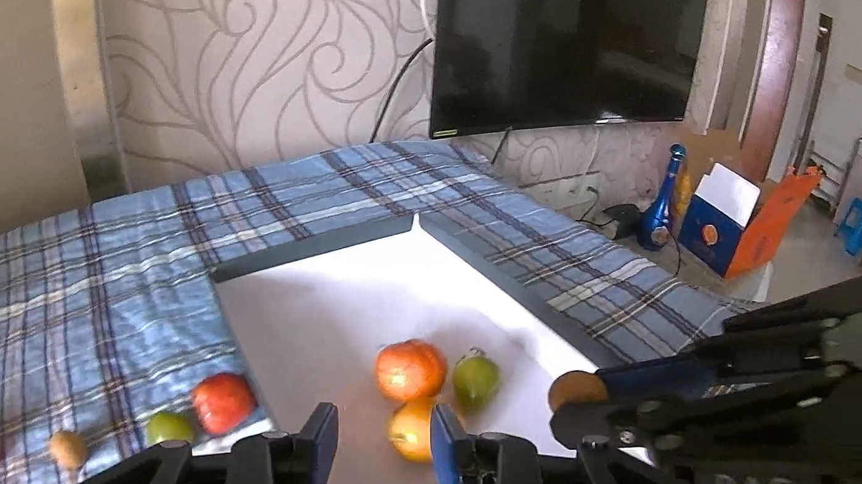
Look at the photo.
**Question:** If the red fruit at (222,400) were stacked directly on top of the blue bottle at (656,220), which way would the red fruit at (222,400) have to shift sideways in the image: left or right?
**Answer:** Right.

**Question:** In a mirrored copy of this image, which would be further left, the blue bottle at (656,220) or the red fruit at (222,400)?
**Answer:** The blue bottle.

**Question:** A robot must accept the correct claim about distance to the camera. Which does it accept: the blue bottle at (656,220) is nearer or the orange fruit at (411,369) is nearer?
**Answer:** The orange fruit is nearer.

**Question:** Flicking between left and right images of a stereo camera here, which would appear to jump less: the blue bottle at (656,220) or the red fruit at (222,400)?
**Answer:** The blue bottle.

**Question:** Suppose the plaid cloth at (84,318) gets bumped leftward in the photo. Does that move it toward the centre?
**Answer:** No.

